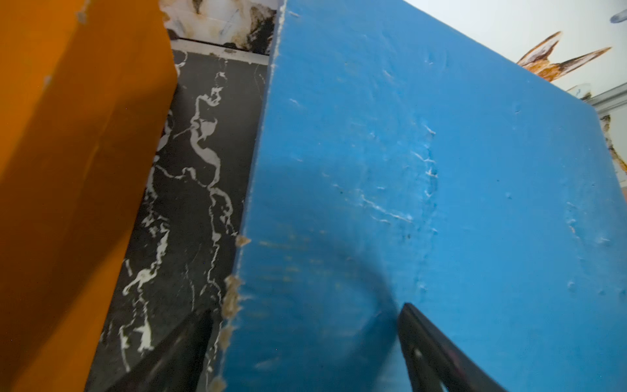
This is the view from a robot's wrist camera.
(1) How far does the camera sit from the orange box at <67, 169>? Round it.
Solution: Maybe 0.09 metres.
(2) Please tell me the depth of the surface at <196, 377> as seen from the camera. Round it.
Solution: 0.08 metres or so.
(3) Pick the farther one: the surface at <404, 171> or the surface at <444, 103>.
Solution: It's the surface at <444, 103>.
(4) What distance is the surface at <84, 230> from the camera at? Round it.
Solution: Roughly 0.11 metres.
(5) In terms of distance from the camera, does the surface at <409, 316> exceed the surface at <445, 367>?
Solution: Yes
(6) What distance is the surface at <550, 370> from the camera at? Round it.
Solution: Roughly 0.12 metres from the viewpoint.
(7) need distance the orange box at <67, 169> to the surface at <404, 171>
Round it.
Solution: Best guess: 0.16 metres.
